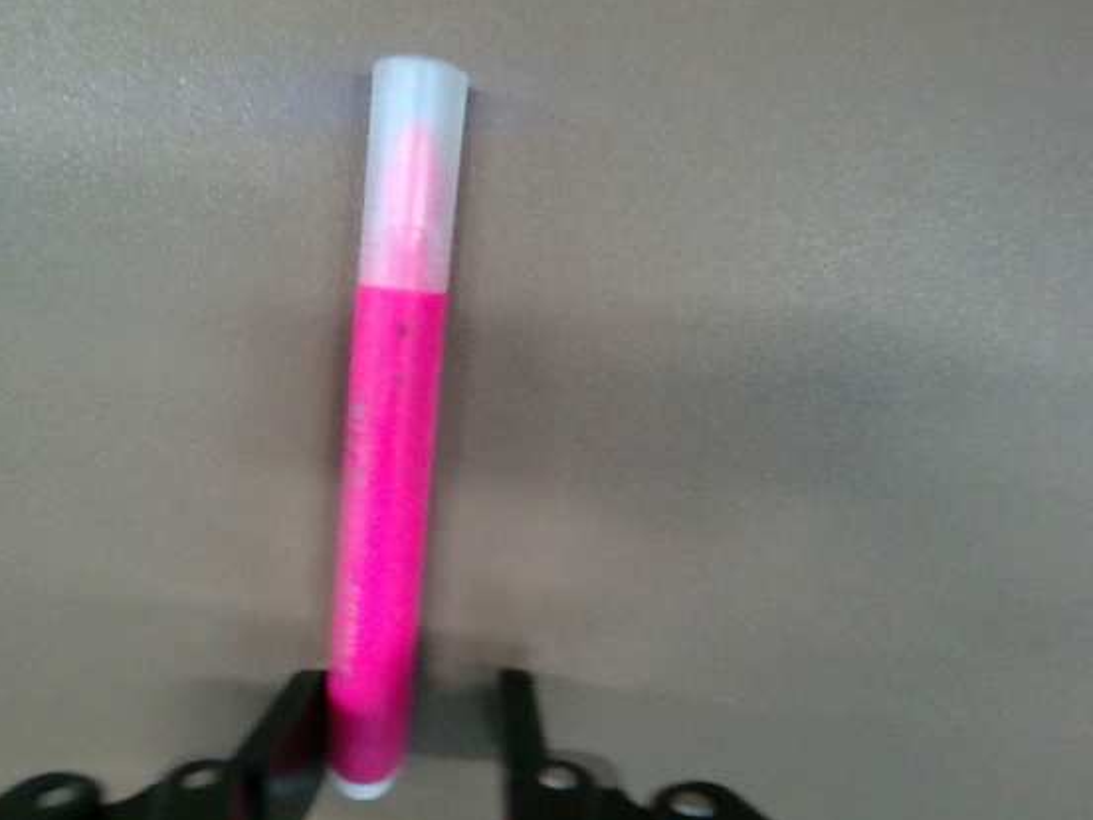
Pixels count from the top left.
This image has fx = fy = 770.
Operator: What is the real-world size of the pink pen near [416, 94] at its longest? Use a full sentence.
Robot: Measured end to end, the pink pen near [416, 94] is approximately 5.0 inches.
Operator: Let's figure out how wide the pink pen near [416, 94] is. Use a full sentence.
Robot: The physical width of the pink pen near [416, 94] comes out to 0.5 inches.
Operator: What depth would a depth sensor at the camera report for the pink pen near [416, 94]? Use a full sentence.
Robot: In this image, the depth of the pink pen near [416, 94] is roughly 4.4 inches.
